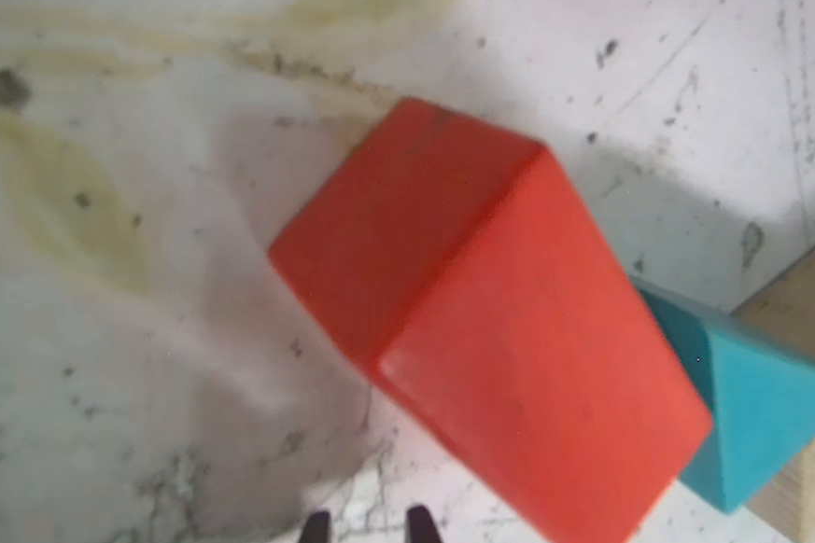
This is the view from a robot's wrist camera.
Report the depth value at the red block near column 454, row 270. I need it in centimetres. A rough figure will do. roughly 6 cm
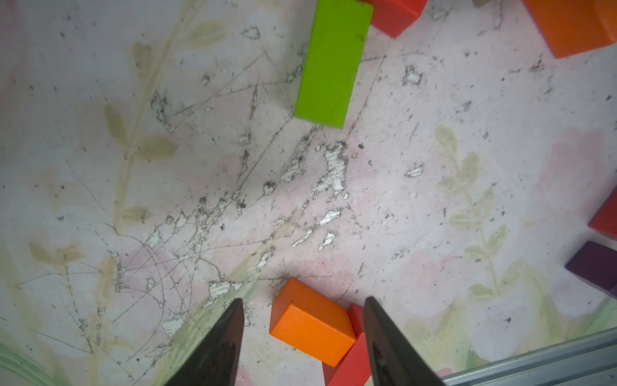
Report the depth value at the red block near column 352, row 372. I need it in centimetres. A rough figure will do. roughly 17 cm
